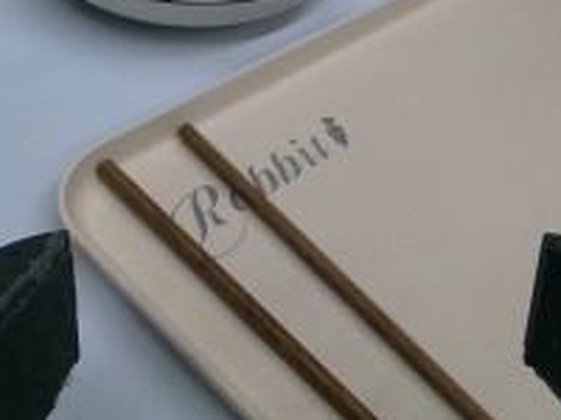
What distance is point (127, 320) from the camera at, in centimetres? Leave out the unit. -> 20.4
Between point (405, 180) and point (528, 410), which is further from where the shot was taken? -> point (405, 180)
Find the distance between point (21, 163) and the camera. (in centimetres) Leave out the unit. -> 24.9
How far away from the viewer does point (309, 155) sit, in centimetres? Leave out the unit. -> 26.9
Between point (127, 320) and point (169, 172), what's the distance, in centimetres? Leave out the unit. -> 7.2
